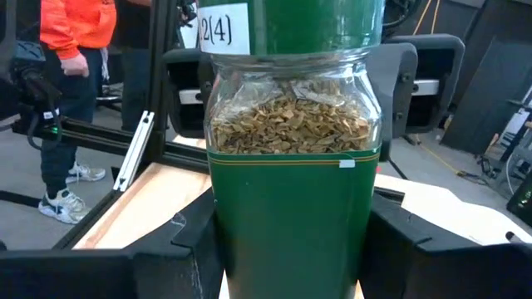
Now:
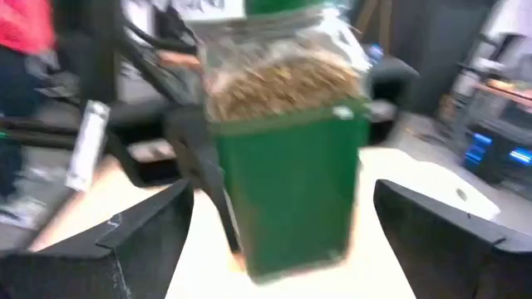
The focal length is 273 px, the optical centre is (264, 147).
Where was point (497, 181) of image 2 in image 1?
out of view
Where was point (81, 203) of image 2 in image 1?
[120, 205]
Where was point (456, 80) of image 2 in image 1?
[504, 118]
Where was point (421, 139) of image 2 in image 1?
[460, 177]
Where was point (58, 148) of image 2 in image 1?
[104, 150]
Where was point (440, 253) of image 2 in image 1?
on the gripper
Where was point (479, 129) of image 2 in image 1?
[530, 172]
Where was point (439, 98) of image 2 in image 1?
[483, 134]
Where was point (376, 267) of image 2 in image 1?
out of view
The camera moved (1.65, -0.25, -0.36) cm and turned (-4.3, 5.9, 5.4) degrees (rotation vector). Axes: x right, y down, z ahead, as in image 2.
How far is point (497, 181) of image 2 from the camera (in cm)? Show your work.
Same point in image 1: out of view, so can't triangulate
Estimated depth ~ 272.8 cm
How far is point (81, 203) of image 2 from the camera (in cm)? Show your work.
Same point in image 1: (120, 205)
Lens distortion: small
With the camera's turn undone = (120, 205) rotated by (4.3, -5.9, -5.4) degrees = (90, 202)
Disparity in x = 90 - 81 = 9 px, too small to triangulate
Estimated depth ~ 40.5 cm
